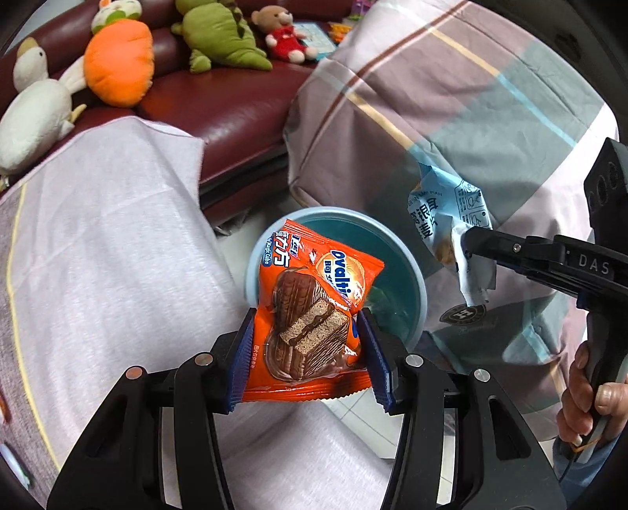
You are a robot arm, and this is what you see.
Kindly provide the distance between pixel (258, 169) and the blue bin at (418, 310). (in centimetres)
49.3 cm
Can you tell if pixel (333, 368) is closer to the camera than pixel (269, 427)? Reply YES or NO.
YES
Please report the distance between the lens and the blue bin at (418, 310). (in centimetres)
28.5 cm
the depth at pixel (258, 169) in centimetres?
58.0 cm
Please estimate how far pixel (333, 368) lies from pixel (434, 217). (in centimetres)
12.3 cm
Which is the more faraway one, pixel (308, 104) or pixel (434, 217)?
pixel (308, 104)
